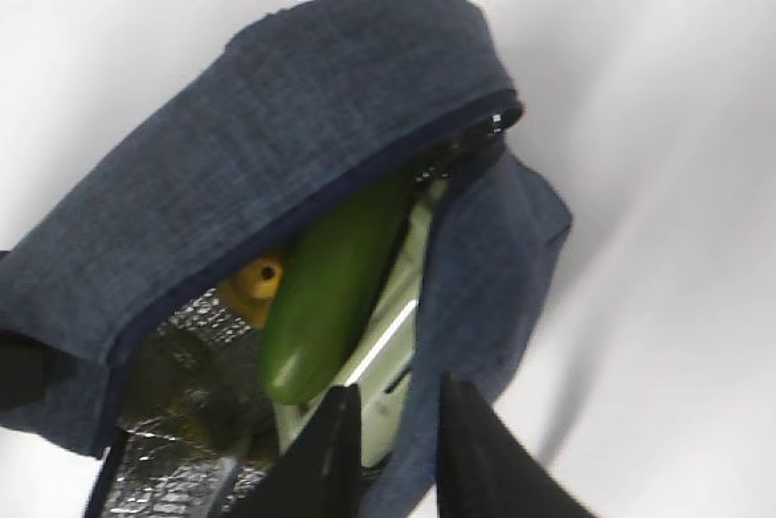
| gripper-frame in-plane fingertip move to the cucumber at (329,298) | Left: 2.5 cm, down: 3.5 cm. |
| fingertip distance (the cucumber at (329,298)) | 14.1 cm. |
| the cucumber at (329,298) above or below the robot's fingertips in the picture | Above. |
